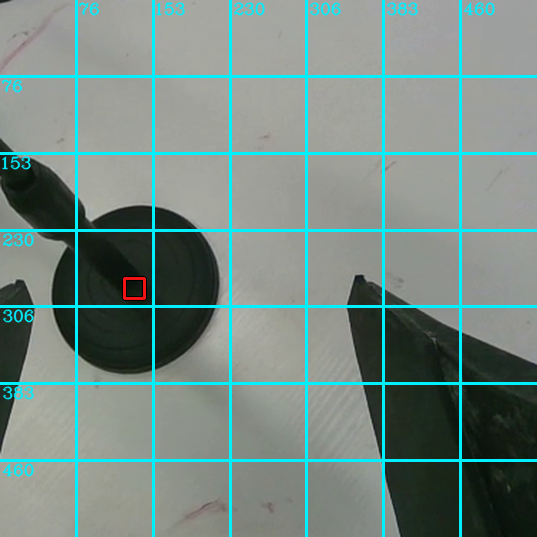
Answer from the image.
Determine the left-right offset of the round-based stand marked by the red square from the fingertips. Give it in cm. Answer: left by 4.1 cm
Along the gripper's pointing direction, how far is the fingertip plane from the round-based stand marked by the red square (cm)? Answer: around 11.3 cm
